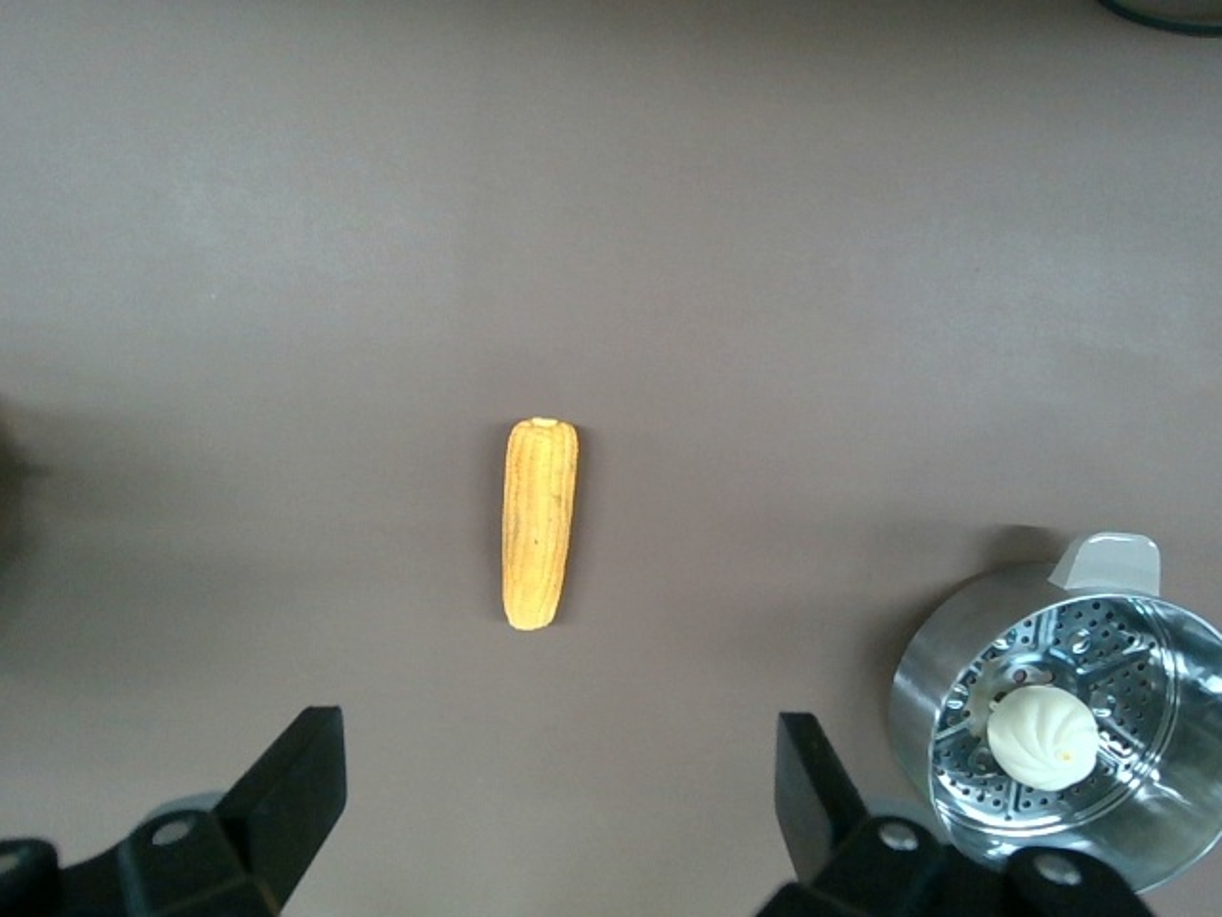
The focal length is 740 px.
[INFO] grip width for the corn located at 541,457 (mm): 48
